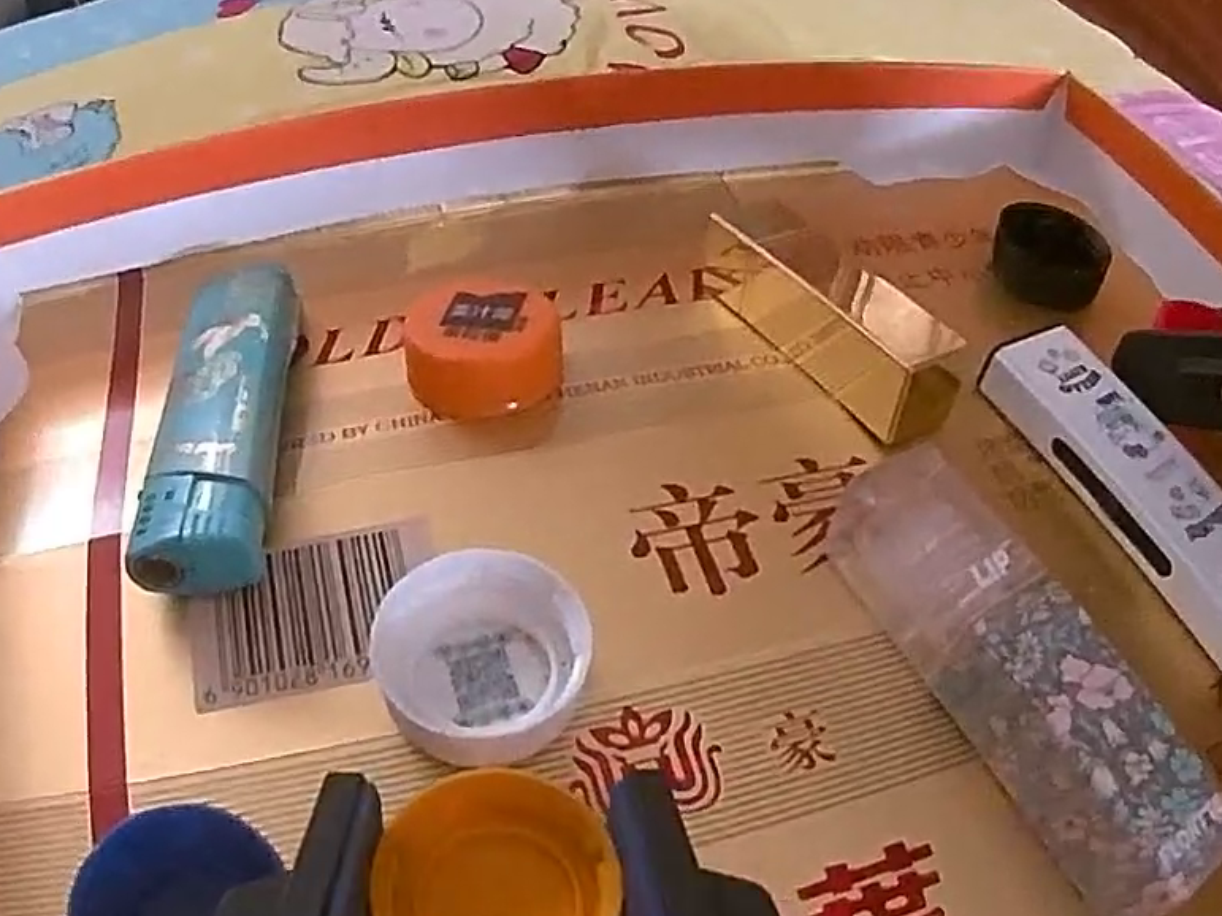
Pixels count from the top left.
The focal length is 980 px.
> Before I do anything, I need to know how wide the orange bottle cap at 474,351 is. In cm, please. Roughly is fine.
3
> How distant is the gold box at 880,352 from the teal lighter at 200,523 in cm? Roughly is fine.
12
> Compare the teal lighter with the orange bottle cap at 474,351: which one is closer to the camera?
teal lighter
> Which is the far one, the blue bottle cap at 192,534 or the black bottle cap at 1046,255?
black bottle cap
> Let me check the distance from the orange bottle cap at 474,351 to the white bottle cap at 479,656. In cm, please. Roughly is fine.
6
